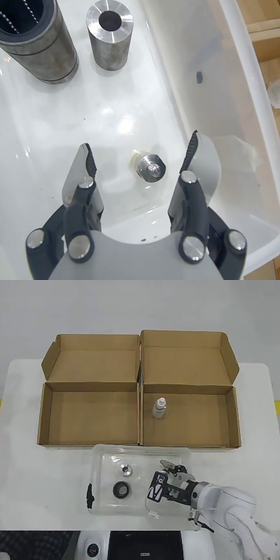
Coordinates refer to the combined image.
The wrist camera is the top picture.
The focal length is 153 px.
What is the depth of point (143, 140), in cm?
17.9
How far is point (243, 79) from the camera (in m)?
0.09
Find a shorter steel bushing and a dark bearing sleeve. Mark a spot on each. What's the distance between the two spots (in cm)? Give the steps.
Shorter steel bushing: at (108, 40), depth ~ 12.1 cm
Dark bearing sleeve: at (30, 35), depth ~ 9.3 cm
Offset in the image plane ~ 4.7 cm
Depth offset = 12.1 - 9.3 = 2.8 cm
Total distance = sqrt(offset in the image plane**2 + depth offset**2) = sqrt(4.7**2 + 2.8**2) = 5.5 cm
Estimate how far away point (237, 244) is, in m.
0.07
